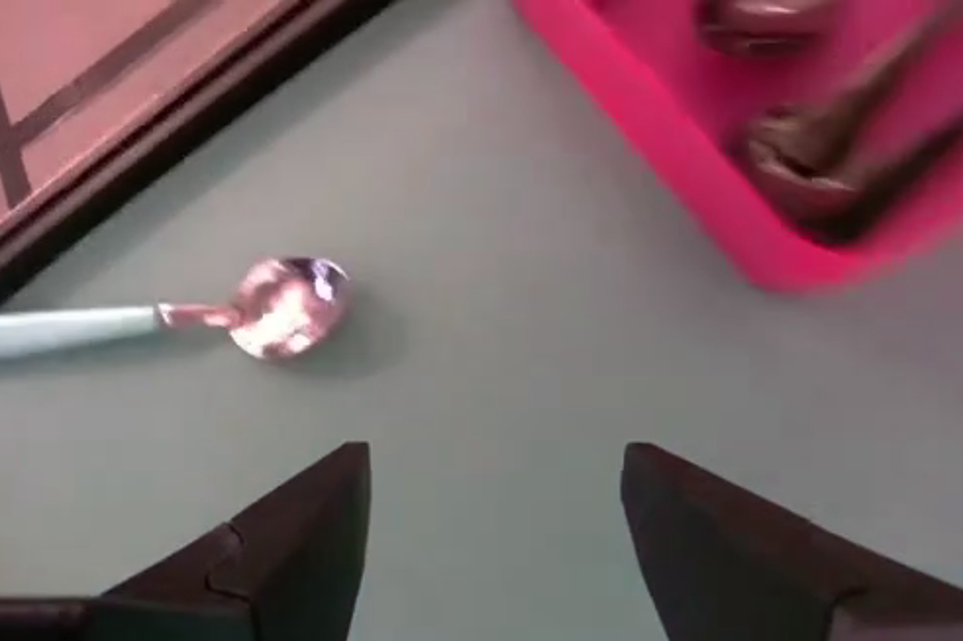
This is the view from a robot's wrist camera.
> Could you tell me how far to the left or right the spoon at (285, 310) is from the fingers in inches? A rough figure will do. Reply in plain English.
Just about 3 inches left.
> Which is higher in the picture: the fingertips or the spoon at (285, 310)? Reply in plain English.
The spoon at (285, 310) is higher in the picture.
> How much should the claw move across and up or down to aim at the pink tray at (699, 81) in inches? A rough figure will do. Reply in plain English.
Adjust 3 inches right and 3 inches up.
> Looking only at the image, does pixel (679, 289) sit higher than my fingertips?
Yes.
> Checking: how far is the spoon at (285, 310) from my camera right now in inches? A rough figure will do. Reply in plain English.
The camera is 10 inches from the spoon at (285, 310).
